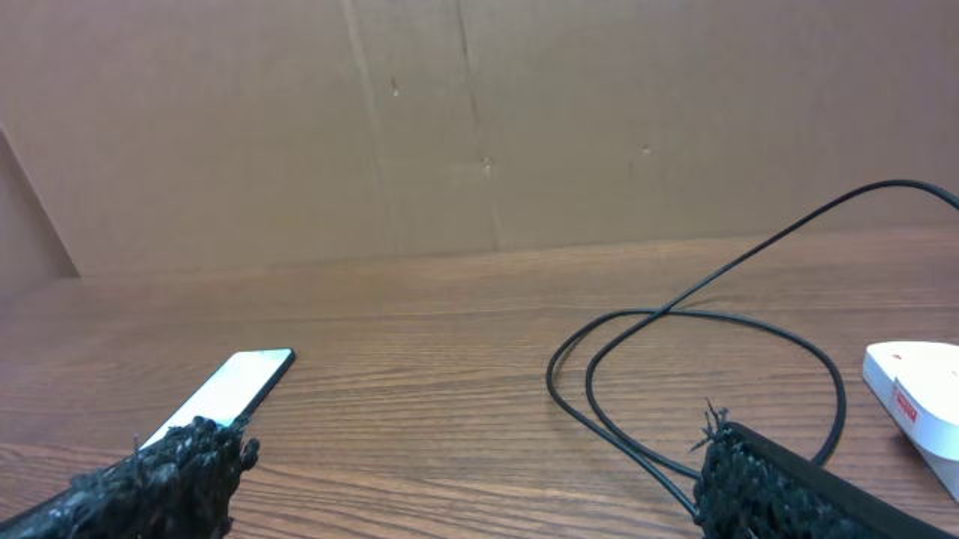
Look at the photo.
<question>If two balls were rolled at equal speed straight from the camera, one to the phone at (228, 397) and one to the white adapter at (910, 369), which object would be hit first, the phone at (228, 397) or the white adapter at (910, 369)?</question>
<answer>the white adapter</answer>
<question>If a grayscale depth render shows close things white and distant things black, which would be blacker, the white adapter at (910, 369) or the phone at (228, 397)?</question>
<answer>the phone</answer>
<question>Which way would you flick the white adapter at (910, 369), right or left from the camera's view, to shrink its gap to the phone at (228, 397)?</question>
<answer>left</answer>
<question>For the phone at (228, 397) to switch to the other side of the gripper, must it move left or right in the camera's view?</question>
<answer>right</answer>
